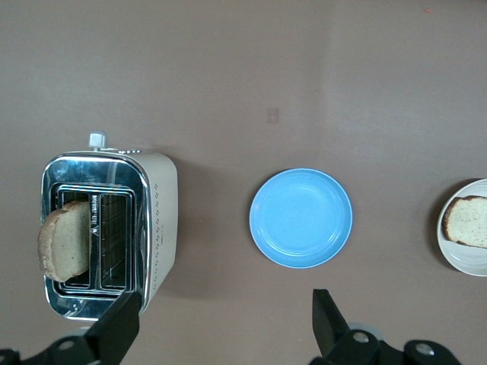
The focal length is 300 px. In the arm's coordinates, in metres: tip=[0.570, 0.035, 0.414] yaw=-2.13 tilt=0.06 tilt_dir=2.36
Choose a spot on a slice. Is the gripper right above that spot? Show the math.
Slice: at (63, 241)
Going straight down, the gripper lands at: (243, 185)
Offset right in the picture ≈ -0.234 m
Offset up in the picture ≈ -0.039 m
Picture right, in the arm's axes = (cos(yaw), sin(yaw)) = (cos(-2.13), sin(-2.13)) = (-0.531, -0.848)
Picture up, in the arm's axes = (-sin(yaw), cos(yaw)) = (0.848, -0.531)
Move = offset right * picture right + offset up * picture up = -0.234 * (-0.531, -0.848) + (-0.039) * (0.848, -0.531) = (0.091, 0.219) m
Target = tip + move = (0.570, 0.035) + (0.091, 0.219) = (0.661, 0.254) m
Distance to move = sqrt(0.091^2 + 0.219^2) = 0.237 m
Lined up (within 0.02 m)? 0.237 >= 0.02, so no
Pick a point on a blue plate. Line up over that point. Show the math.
Blue plate: at (301, 208)
Going straight down, the gripper lands at: (243, 185)
Offset right in the picture ≈ 0.113 m
Offset up in the picture ≈ -0.047 m
Picture right, in the arm's axes = (cos(yaw), sin(yaw)) = (cos(-2.13), sin(-2.13)) = (-0.531, -0.848)
Picture up, in the arm's axes = (-sin(yaw), cos(yaw)) = (0.848, -0.531)
Move = offset right * picture right + offset up * picture up = 0.113 * (-0.531, -0.848) + (-0.047) * (0.848, -0.531) = (-0.100, -0.071) m
Target = tip + move = (0.570, 0.035) + (-0.100, -0.071) = (0.470, -0.036) m
Distance to move = sqrt((-0.100)^2 + (-0.071)^2) = 0.123 m
Lined up before the move (within 0.02 m)? 0.123 >= 0.02, so no
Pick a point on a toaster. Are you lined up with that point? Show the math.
Toaster: at (129, 185)
Going straight down, the gripper lands at: (243, 185)
Offset right in the picture ≈ -0.151 m
Offset up in the picture ≈ 0.030 m
Picture right, in the arm's axes = (cos(yaw), sin(yaw)) = (cos(-2.13), sin(-2.13)) = (-0.531, -0.848)
Picture up, in the arm's axes = (-sin(yaw), cos(yaw)) = (0.848, -0.531)
Move = offset right * picture right + offset up * picture up = -0.151 * (-0.531, -0.848) + 0.030 * (0.848, -0.531) = (0.106, 0.112) m
Target = tip + move = (0.570, 0.035) + (0.106, 0.112) = (0.676, 0.147) m
Distance to move = sqrt(0.106^2 + 0.112^2) = 0.154 m
Lined up (within 0.02 m)? 0.154 >= 0.02, so no
